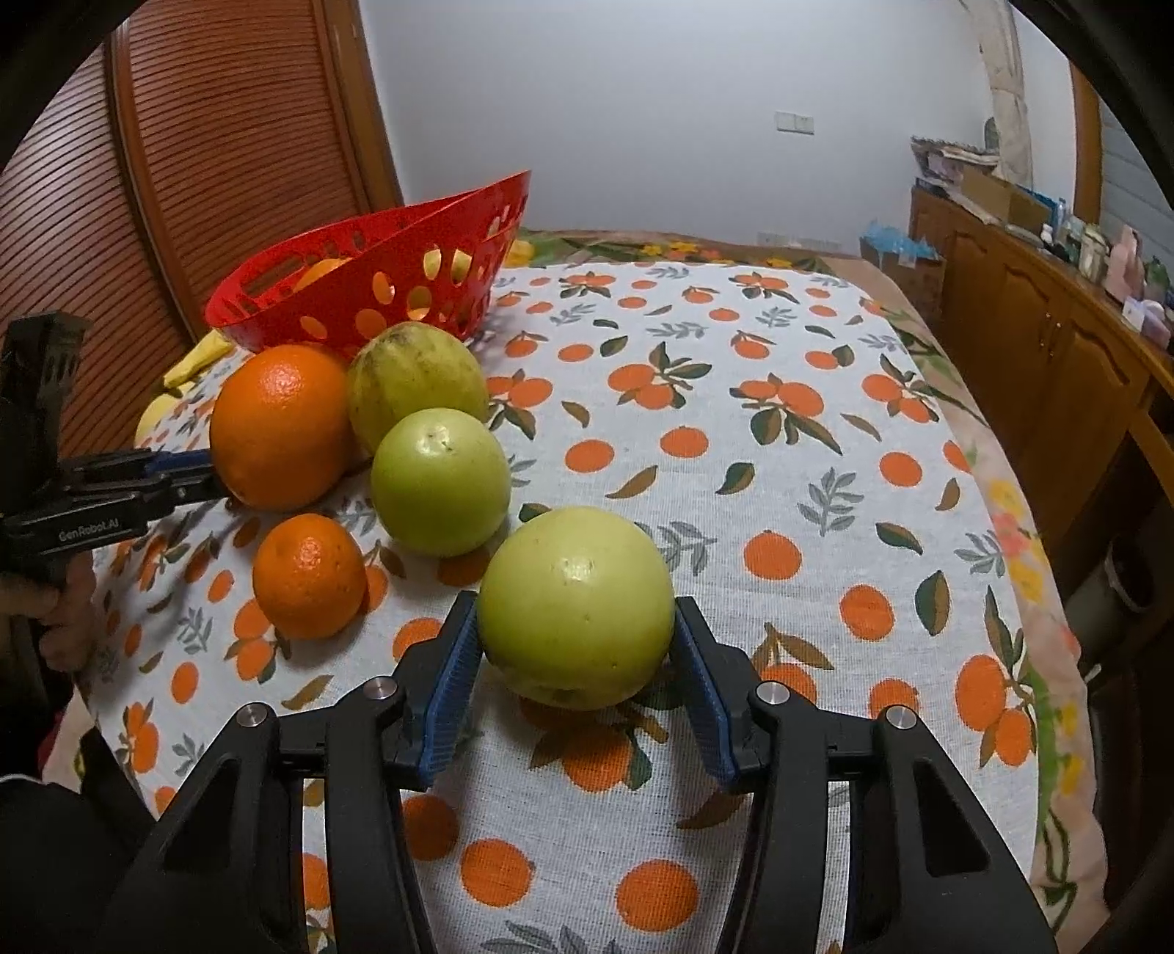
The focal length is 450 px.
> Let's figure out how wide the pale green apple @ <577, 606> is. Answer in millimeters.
Approximately 49 mm.
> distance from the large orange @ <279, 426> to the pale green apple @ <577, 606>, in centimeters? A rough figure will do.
That's roughly 14 cm.
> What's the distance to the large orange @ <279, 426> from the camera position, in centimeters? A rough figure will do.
It's about 15 cm away.
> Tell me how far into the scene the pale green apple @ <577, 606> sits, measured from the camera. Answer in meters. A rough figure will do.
The camera is 0.10 m from the pale green apple @ <577, 606>.
